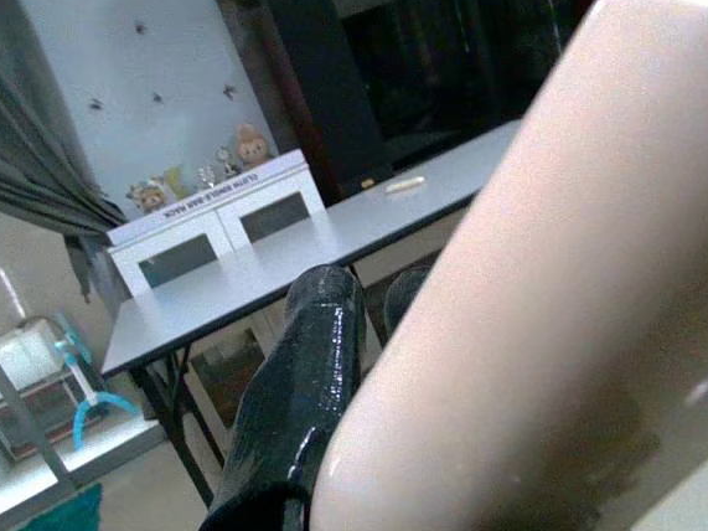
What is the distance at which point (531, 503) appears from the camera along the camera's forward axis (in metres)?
0.07

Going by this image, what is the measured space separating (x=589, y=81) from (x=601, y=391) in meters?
0.04

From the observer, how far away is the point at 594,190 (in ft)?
0.19

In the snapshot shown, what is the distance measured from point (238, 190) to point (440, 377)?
1.50m

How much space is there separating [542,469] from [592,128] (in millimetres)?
42

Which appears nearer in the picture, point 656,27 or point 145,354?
point 656,27

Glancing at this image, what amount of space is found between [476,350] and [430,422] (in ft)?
0.04

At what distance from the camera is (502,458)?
0.07m

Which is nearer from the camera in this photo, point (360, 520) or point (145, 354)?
point (360, 520)

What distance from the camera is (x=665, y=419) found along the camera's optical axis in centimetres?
6.2

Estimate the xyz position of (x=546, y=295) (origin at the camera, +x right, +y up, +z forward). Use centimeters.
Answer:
(2.2, -0.3, 5.8)

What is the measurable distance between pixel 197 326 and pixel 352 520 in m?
0.94

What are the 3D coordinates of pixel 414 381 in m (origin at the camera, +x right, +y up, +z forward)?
(0.008, -0.016, 0.069)

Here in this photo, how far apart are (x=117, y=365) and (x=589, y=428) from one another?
38.43 inches

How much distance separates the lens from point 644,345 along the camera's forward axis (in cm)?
5.7

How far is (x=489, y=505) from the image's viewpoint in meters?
0.07

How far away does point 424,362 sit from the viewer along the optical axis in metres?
0.07

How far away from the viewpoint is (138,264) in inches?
56.16

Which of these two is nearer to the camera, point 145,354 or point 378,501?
point 378,501

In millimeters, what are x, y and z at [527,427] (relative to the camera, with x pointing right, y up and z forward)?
(21, -20, 62)

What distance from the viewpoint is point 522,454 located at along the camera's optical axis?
2.52 inches
